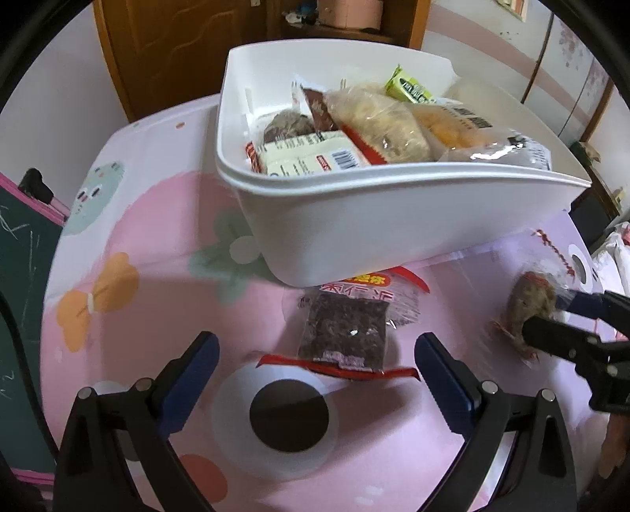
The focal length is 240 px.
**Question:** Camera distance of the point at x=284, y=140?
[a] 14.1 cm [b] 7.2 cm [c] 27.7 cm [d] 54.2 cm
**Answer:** a

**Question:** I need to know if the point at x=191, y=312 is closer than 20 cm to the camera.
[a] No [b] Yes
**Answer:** b

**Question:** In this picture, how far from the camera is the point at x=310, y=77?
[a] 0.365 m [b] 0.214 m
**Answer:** b

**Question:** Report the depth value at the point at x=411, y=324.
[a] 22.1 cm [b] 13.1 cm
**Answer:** b

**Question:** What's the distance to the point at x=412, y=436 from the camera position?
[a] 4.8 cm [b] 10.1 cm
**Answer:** b

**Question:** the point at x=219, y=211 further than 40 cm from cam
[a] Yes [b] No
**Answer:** b

